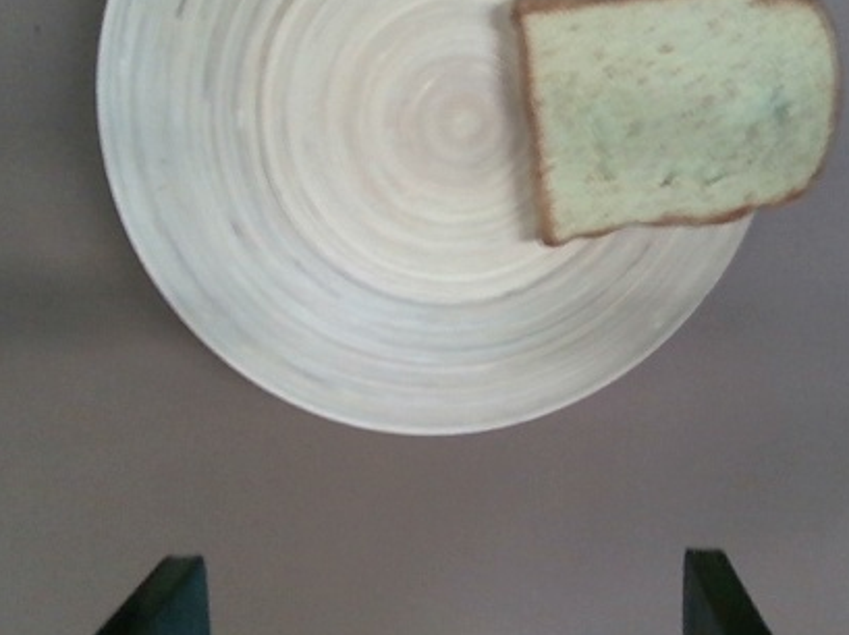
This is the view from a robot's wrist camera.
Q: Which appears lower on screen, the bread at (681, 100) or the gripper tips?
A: the gripper tips
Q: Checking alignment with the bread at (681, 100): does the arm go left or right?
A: right
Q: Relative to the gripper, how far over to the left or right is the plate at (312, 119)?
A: left by 7.4cm
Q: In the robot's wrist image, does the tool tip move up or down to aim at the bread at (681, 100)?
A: up
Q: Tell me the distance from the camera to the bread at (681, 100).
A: 36.8cm
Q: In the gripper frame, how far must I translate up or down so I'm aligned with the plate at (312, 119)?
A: up by 10.9cm
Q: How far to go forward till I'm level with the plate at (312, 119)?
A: 20.4cm
